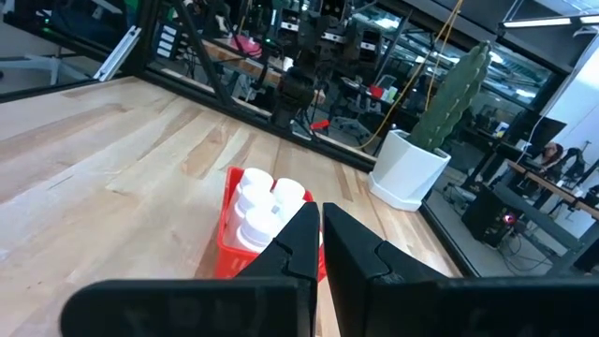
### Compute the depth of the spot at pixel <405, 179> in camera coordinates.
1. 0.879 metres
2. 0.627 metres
2

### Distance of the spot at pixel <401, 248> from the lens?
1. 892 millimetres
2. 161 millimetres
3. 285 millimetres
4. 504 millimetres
4

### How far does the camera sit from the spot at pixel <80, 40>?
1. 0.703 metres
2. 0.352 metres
1

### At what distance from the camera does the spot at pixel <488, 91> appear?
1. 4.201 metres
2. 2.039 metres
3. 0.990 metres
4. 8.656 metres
1

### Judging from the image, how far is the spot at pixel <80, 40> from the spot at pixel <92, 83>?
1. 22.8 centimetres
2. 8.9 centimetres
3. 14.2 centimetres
1

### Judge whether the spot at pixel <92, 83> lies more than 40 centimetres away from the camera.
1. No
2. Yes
2

